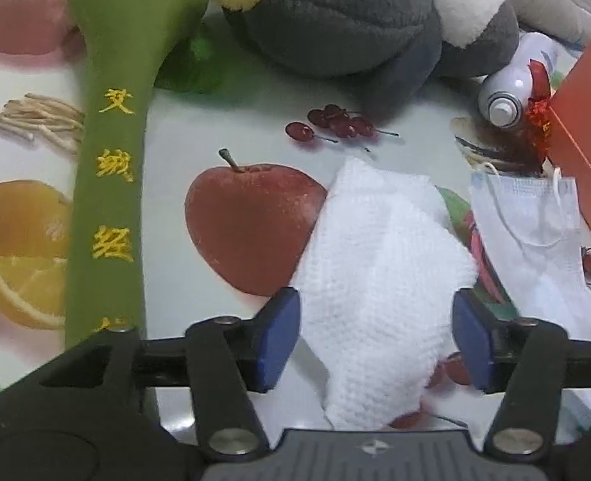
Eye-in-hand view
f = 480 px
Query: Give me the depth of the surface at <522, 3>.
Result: 24.0 inches
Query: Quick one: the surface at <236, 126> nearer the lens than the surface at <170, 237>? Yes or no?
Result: No
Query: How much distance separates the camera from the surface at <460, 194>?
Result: 12.3 inches
